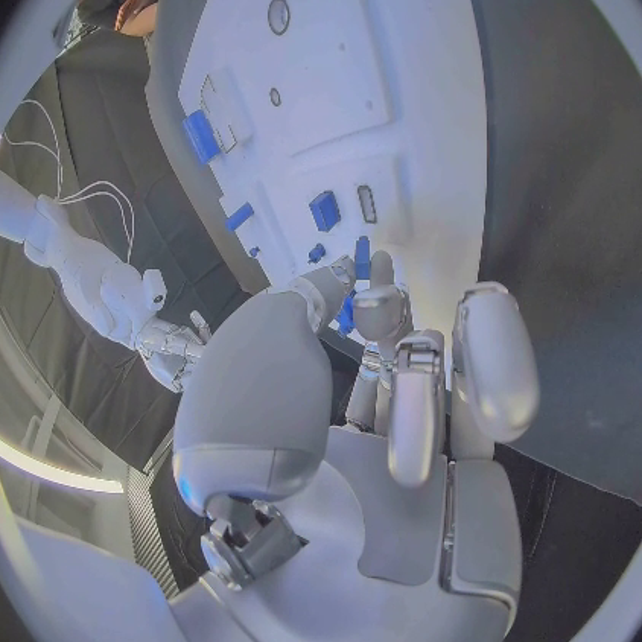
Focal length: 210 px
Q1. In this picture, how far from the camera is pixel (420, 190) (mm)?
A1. Approximately 109 mm.

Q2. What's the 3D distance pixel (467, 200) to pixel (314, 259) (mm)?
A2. Approximately 156 mm.

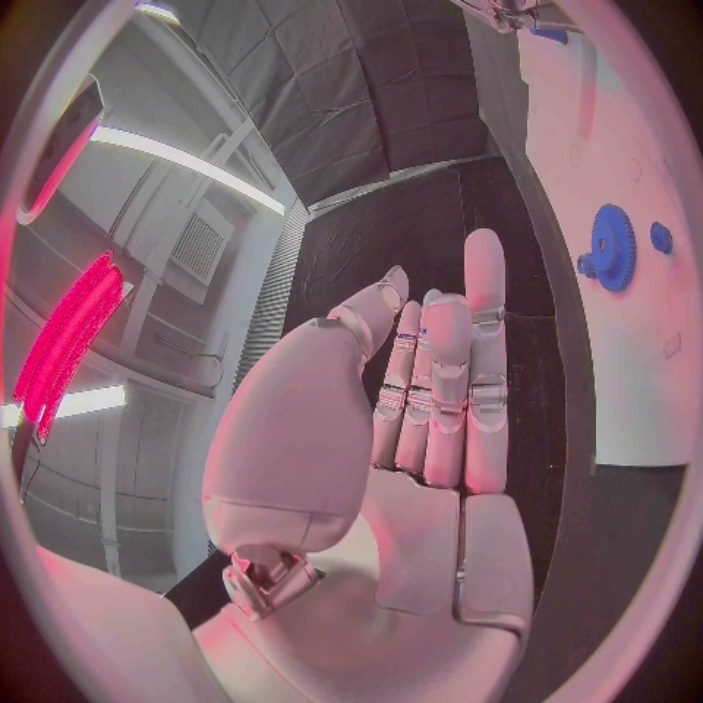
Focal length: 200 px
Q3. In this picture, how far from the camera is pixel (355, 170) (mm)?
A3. Approximately 985 mm.

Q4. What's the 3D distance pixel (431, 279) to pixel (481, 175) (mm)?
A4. Approximately 544 mm.

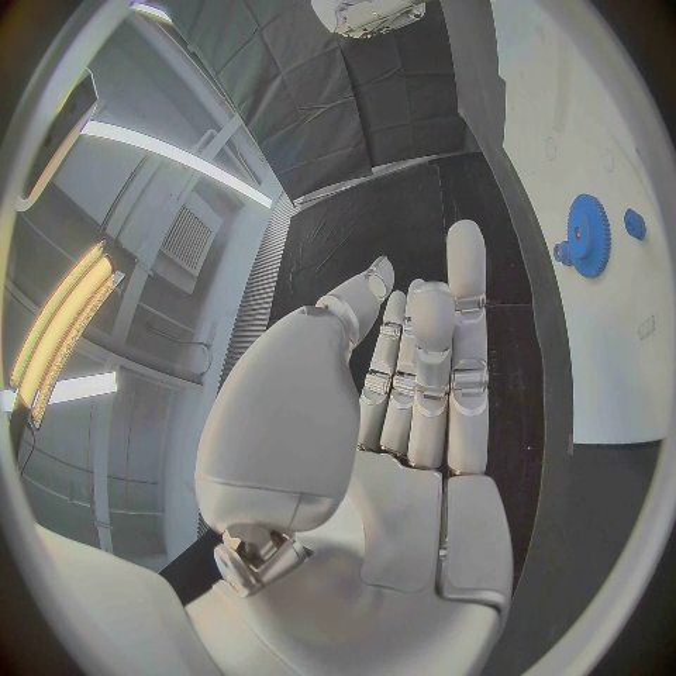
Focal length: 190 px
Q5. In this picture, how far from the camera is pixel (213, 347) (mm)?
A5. Approximately 1230 mm.

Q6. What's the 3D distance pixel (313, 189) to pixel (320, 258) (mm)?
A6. Approximately 560 mm.

